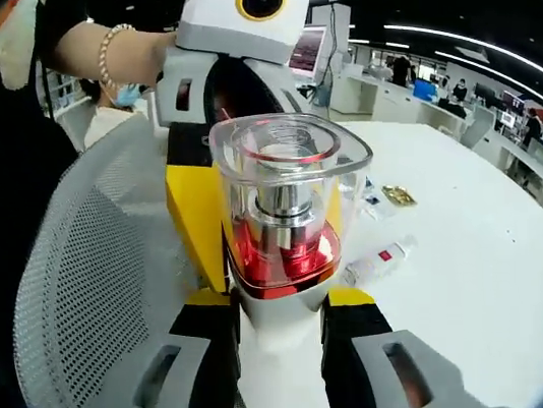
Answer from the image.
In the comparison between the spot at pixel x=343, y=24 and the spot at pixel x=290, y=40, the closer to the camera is the spot at pixel x=290, y=40.
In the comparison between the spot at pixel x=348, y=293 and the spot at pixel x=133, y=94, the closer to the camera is the spot at pixel x=348, y=293.
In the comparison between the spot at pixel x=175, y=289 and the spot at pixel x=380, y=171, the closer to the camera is the spot at pixel x=175, y=289.
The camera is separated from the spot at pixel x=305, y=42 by 644 millimetres.
